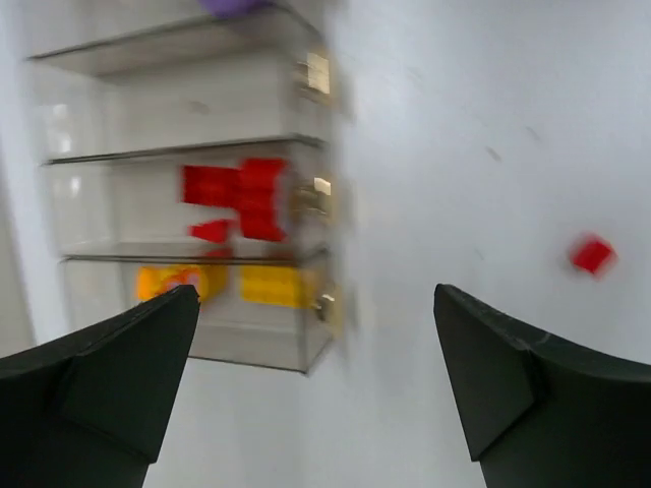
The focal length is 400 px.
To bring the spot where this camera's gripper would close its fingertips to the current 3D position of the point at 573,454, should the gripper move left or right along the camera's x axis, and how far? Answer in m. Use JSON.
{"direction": "right", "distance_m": 0.048}

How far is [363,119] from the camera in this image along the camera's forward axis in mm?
279

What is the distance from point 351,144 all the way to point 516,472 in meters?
0.235

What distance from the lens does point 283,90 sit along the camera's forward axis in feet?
0.953

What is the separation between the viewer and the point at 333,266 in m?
0.311

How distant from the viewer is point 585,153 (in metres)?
0.244

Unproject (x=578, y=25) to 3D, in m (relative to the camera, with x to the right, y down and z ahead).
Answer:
(0.146, -0.131, 0.231)

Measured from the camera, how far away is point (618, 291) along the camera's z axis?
0.839 feet

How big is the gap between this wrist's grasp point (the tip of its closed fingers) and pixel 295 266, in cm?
15.2

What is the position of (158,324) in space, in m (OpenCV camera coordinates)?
(-0.051, 0.023, 0.119)

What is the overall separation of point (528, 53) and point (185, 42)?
24.4cm

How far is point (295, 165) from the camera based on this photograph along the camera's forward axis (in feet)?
0.987

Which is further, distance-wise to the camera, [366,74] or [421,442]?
[421,442]

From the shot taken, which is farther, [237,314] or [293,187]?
[237,314]

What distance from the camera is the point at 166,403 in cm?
12.5

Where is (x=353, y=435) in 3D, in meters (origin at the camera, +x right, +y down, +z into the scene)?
(0.021, 0.160, 0.340)

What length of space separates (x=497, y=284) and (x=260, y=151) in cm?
19.8

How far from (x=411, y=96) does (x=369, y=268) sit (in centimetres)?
12.5

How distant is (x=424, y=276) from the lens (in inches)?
11.45

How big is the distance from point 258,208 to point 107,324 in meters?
0.176

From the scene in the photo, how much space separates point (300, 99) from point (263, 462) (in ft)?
1.071

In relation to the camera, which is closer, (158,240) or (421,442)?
(421,442)

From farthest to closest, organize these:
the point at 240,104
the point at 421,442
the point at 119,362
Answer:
1. the point at 421,442
2. the point at 240,104
3. the point at 119,362

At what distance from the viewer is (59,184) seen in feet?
1.166

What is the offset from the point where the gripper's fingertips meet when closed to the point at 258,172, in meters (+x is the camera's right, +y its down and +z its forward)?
(-0.042, -0.069, 0.124)

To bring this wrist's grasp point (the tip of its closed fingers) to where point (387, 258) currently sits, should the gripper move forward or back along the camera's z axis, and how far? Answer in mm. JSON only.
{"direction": "forward", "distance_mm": 147}

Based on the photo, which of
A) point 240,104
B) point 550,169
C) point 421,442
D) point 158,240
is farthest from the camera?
point 158,240
